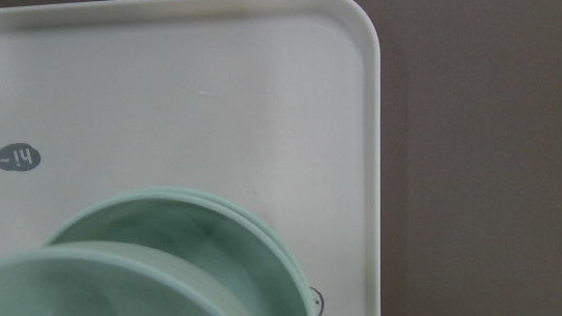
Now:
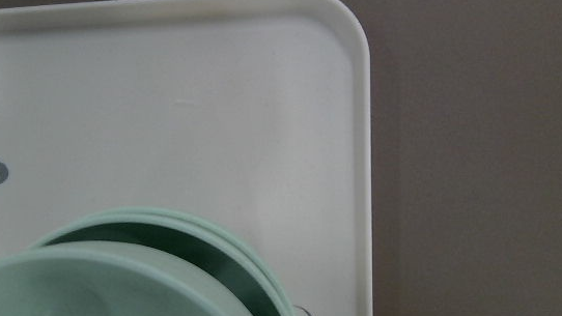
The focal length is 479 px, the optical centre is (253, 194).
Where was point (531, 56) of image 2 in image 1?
[532, 53]
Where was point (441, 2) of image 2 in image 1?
[447, 1]
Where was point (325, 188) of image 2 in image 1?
[336, 175]
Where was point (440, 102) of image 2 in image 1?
[446, 95]
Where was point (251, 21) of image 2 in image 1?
[269, 18]
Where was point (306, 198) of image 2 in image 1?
[318, 185]
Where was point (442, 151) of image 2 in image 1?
[447, 142]
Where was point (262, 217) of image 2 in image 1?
[277, 202]
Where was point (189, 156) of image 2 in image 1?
[209, 145]
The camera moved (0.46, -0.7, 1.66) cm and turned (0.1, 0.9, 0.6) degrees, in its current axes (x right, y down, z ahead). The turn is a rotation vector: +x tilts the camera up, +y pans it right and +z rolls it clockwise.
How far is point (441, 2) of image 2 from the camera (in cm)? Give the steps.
Same point in image 1: (447, 1)
Lens distortion: small
Without the rotation = (447, 1) rotated by (-0.1, -0.9, -0.6) degrees = (436, 1)
Shift in x = 436 - 441 = -5 px, too small to triangulate
Estimated depth ≈ 22.8 cm
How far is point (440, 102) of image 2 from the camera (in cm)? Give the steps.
Same point in image 1: (446, 95)
Lens distortion: small
Without the rotation = (446, 95) rotated by (-0.1, -0.9, -0.6) degrees = (436, 95)
Shift in y = 95 - 102 = -7 px, too small to triangulate
Estimated depth ≈ 23.5 cm
